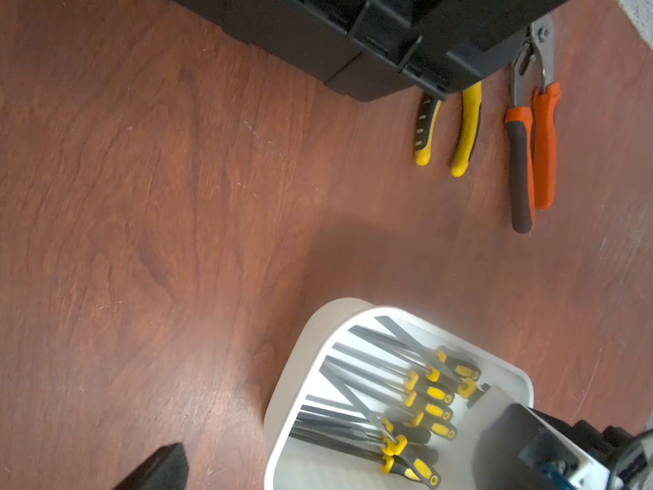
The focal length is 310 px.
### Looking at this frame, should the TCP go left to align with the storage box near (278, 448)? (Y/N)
Y

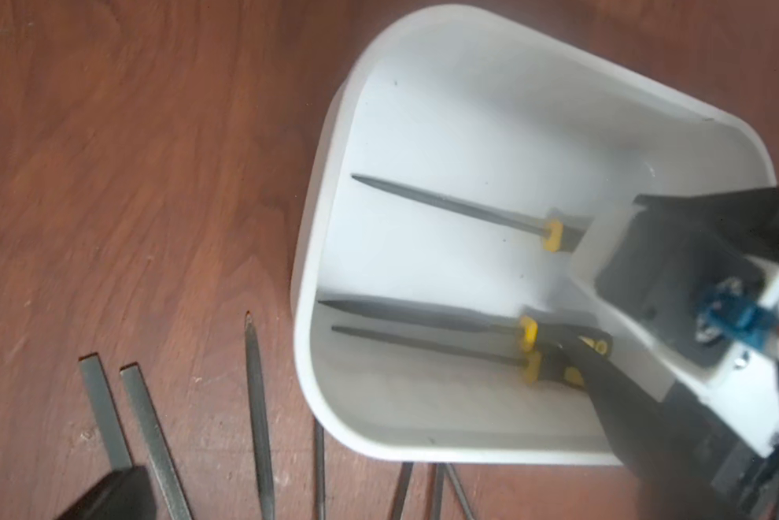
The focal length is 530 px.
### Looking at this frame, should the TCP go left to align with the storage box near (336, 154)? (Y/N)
Y

